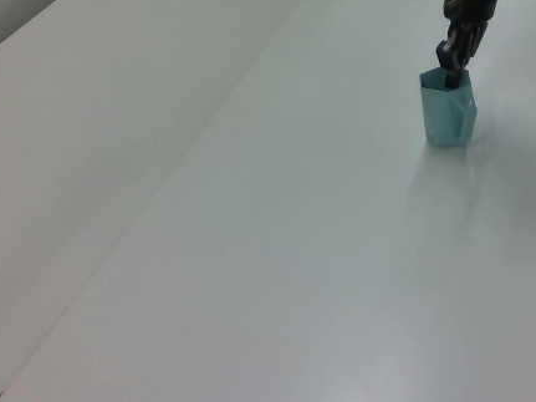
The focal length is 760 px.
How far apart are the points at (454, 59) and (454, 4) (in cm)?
8.1
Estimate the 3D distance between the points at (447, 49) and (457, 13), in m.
0.05
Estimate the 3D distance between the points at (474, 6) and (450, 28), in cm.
4.8
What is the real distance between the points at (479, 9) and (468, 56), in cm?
10.4
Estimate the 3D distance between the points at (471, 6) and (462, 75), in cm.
13.9
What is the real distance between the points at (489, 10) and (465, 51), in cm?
7.5
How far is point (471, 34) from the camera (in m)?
1.11
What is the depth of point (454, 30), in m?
1.10
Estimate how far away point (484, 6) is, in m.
1.08
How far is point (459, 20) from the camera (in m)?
1.09
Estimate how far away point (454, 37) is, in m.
1.10
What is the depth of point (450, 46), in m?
1.09
